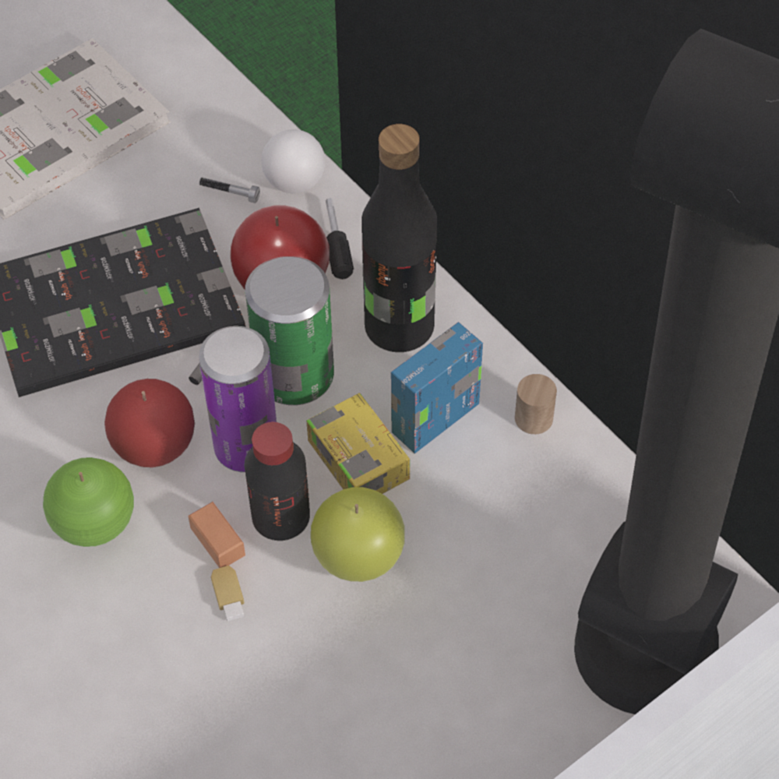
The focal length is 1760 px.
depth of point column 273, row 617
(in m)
1.35 m
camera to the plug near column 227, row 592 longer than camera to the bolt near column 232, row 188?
no
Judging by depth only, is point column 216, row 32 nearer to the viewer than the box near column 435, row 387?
no
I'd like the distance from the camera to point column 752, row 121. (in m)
0.78 m
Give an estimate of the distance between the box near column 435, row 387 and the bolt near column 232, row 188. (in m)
0.32 m
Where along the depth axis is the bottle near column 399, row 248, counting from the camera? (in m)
1.37 m
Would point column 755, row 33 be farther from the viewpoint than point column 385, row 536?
yes
